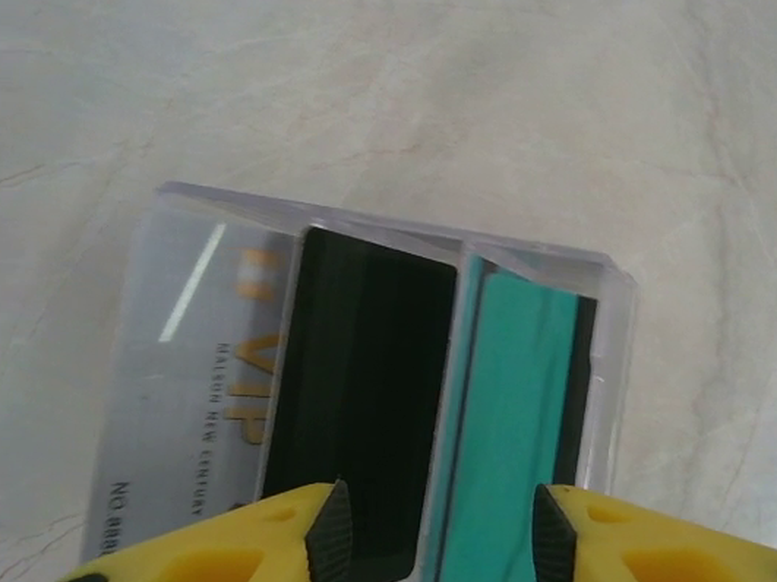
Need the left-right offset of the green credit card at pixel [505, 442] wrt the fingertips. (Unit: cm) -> Looks like 1.6 cm to the right.
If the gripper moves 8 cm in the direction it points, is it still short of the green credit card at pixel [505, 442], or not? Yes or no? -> No
